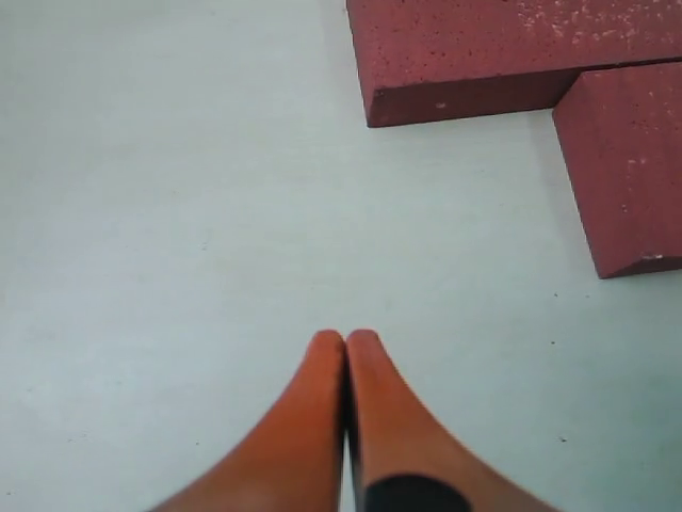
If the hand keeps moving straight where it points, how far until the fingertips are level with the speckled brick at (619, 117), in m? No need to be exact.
0.22 metres
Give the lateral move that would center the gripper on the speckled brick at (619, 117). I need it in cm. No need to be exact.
Right: 16 centimetres
